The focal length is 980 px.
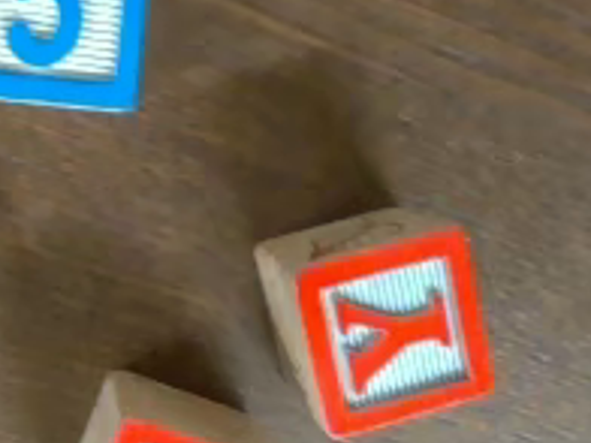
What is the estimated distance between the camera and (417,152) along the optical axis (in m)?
0.196

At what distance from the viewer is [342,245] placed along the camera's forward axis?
0.172m

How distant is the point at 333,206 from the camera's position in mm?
193

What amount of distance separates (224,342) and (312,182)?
0.035m

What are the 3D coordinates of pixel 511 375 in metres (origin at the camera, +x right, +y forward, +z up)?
(0.044, 0.206, -0.032)

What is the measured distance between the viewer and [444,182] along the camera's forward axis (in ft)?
0.650

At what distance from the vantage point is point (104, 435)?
0.167 metres

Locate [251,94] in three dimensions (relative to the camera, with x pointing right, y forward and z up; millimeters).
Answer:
(-9, 187, 24)

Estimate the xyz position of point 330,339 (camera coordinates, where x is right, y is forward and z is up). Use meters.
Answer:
(0.005, 0.163, -0.020)

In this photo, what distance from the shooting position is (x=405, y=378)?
0.167m

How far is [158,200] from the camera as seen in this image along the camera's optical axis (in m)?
0.185

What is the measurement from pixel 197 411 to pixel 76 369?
26 millimetres

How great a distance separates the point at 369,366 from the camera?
166 mm

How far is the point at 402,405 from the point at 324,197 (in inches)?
1.79

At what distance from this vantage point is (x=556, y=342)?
20.8 cm

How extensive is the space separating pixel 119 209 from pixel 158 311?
0.84 inches
